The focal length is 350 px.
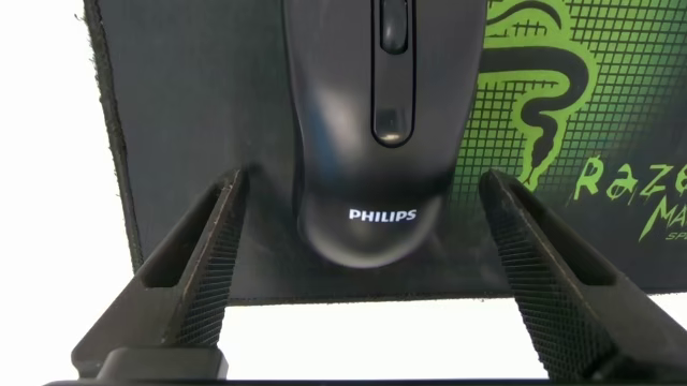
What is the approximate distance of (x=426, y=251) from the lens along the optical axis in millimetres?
150

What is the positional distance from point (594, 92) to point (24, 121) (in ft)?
0.677

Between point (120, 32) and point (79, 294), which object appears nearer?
point (120, 32)

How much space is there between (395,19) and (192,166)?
3.40 inches

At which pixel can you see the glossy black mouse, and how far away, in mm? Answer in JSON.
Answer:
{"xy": [370, 129], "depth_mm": 97}

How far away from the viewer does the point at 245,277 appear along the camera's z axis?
5.77 inches

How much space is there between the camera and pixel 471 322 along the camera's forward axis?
167mm

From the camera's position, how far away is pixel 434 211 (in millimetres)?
115

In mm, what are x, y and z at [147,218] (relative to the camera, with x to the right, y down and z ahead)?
(-73, 10, 133)

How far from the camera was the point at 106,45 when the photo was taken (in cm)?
11.1

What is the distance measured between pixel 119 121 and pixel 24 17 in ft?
0.127

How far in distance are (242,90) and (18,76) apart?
0.235 ft

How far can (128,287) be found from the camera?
0.253 ft

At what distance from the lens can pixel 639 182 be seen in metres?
0.147

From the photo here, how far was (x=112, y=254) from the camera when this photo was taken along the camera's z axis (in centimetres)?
13.8

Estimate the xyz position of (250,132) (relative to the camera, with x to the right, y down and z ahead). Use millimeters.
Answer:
(-31, -21, 125)

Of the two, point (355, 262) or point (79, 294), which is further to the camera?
point (79, 294)
